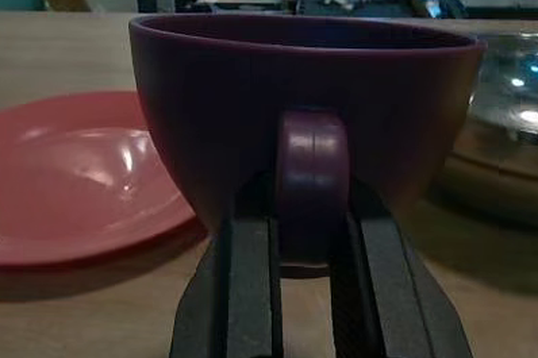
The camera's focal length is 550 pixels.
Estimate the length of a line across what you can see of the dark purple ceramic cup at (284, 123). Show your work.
True size ≈ 7.6 cm
Edge pixels: (147, 121), (460, 126)
Apparent size = √((460 − 147)² + (126 − 121)²) = 313 px
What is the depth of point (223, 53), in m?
0.108
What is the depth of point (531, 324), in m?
0.211
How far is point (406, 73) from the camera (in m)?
0.109
